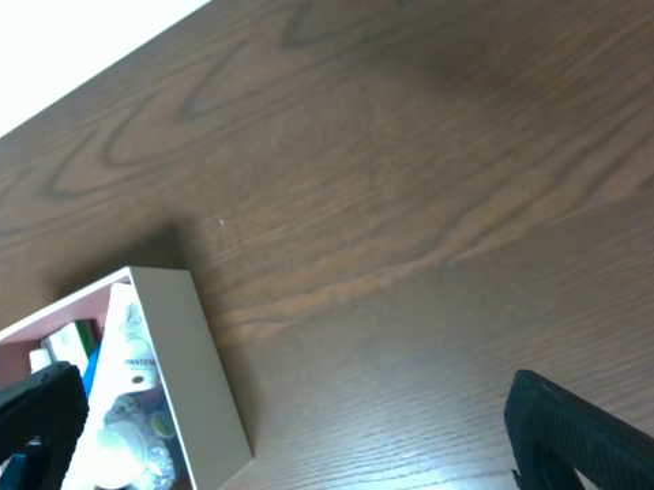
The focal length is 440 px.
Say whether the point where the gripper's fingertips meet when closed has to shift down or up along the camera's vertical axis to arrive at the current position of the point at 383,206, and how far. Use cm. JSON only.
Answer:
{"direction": "up", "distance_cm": 6.8}

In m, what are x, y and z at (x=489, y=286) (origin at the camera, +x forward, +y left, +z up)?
(0.360, -0.127, -0.033)

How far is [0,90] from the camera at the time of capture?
1.495ft

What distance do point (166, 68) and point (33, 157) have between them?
0.675ft

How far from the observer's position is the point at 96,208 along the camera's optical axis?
47.2cm

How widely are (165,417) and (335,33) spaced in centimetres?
36.9

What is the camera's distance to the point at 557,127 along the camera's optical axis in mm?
358

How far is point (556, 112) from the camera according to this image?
0.36m

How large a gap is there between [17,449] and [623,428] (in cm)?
9.8

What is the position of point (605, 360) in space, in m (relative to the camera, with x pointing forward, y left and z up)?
(0.336, -0.200, -0.083)

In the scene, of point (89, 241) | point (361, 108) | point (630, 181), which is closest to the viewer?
point (630, 181)

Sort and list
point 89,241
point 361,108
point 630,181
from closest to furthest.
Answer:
point 630,181, point 361,108, point 89,241

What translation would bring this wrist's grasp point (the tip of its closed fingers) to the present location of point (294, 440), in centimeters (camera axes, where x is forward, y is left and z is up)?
(29.5, 2.0, -13.8)

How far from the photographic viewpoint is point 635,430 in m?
0.07

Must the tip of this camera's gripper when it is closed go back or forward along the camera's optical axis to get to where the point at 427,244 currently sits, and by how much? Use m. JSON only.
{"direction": "forward", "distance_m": 0.281}

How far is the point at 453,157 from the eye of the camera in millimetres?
377

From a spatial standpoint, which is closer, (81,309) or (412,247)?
(412,247)

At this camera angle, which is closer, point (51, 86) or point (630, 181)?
point (630, 181)

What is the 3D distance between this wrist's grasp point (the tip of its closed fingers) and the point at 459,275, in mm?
296

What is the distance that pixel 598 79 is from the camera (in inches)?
13.94

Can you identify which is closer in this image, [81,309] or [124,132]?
[81,309]

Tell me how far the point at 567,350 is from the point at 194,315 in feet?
1.01

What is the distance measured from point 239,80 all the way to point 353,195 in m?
0.17

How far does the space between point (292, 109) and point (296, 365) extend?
238 mm

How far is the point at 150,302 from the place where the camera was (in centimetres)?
35.2

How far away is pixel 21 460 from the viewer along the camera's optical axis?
0.08 m

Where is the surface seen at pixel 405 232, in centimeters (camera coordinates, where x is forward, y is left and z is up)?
(38.1, -6.5, 1.1)
